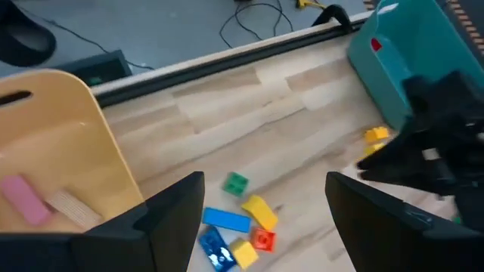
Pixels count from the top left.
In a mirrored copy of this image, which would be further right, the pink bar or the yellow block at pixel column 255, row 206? The pink bar.
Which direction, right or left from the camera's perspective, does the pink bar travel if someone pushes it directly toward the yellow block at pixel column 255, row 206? Right.
